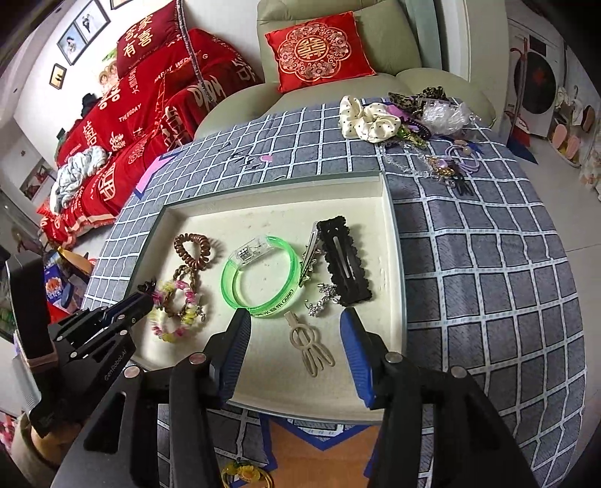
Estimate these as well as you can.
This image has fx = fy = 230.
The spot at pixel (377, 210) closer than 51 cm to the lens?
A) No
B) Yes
B
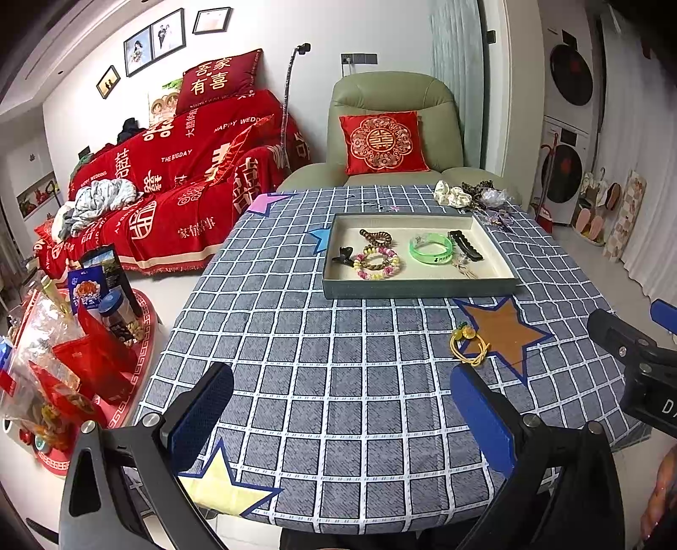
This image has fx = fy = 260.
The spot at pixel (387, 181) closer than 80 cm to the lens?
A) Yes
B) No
B
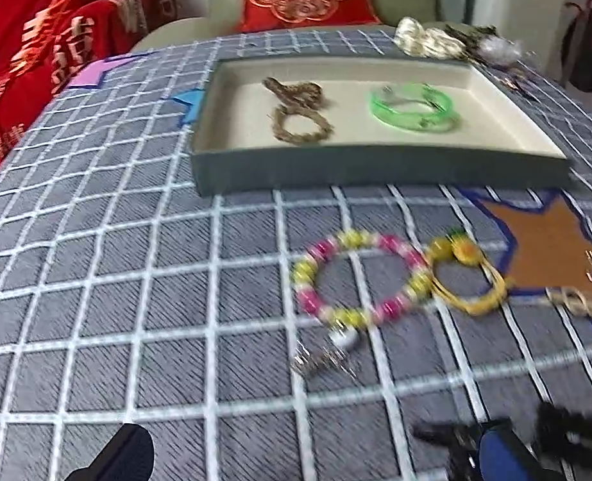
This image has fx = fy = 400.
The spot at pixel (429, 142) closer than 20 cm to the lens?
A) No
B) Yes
A
